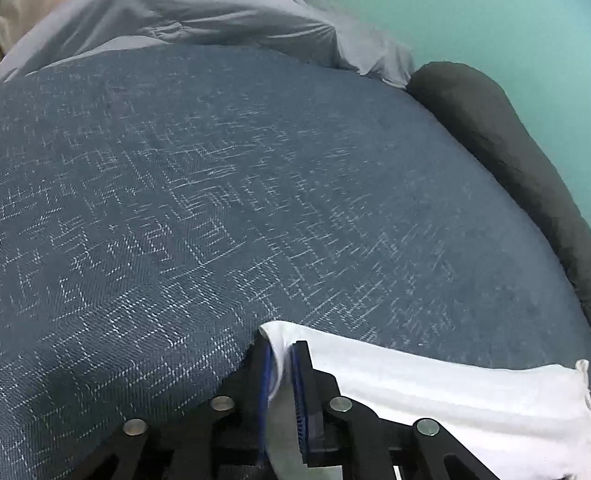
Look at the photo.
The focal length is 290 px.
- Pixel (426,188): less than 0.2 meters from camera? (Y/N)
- N
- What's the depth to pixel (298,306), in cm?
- Close to 14.6 centimeters.
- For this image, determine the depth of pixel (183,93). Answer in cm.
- I'd estimate 23.1 centimeters.
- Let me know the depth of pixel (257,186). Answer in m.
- That's 0.190 meters.
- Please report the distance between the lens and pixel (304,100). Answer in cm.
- Close to 32.3 centimeters.
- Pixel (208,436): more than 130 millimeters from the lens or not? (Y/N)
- N
